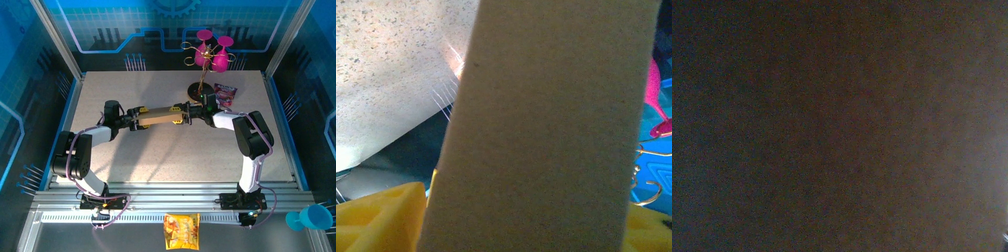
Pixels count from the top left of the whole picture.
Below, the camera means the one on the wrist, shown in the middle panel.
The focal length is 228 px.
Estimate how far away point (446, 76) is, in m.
0.398
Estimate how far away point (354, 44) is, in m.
0.155
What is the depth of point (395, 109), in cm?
38.1
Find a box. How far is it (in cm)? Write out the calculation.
Position in the image: (549, 123)
Edge pixels: (453, 108), (636, 143)
Apparent size = √((636 - 453)² + (143 - 108)²) = 186 px
True size ≈ 4.3 cm
Distance from the camera = focal length · true size / apparent size = 228 · 4.3 / 186 = 5.3 cm
